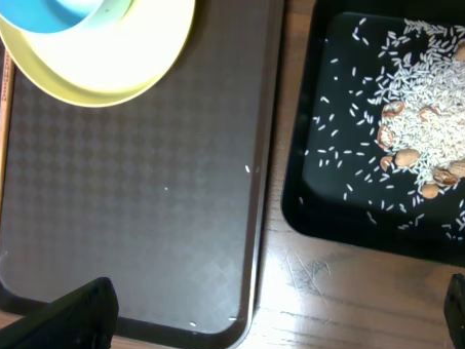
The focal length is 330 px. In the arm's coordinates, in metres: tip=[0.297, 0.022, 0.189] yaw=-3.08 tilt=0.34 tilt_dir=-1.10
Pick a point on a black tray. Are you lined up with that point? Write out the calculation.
Black tray: pixel (331, 219)
Where the gripper would land: (306, 196)
Offset right in the image: about 0.022 m
Offset up in the image: about -0.019 m
Image right, in the arm's axes = (cos(yaw), sin(yaw)) = (cos(-3.08), sin(-3.08)) = (-0.998, -0.062)
Image up, in the arm's axes = (-sin(yaw), cos(yaw)) = (0.062, -0.998)
Move = offset right * image right + offset up * image up = 0.022 * (-0.998, -0.062) + (-0.019) * (0.062, -0.998) = (-0.023, 0.018) m
Target = tip + move = (0.297, 0.022) + (-0.023, 0.018) = (0.274, 0.040) m
Length of the move = sqrt((-0.023)^2 + 0.018^2) = 0.029 m
Lined up (within 0.02 m)? 0.029 >= 0.02, so no
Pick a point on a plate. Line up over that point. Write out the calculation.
Plate: pixel (93, 66)
Where the gripper would land: (306, 196)
Offset right in the image: about -0.193 m
Offset up in the image: about 0.115 m
Image right, in the arm's axes = (cos(yaw), sin(yaw)) = (cos(-3.08), sin(-3.08)) = (-0.998, -0.062)
Image up, in the arm's axes = (-sin(yaw), cos(yaw)) = (0.062, -0.998)
Move = offset right * image right + offset up * image up = -0.193 * (-0.998, -0.062) + 0.115 * (0.062, -0.998) = (0.200, -0.103) m
Target = tip + move = (0.297, 0.022) + (0.200, -0.103) = (0.497, -0.081) m
Length of the move = sqrt(0.200^2 + (-0.103)^2) = 0.225 m
Lined up before the move (within 0.02 m)? 0.225 >= 0.02, so no
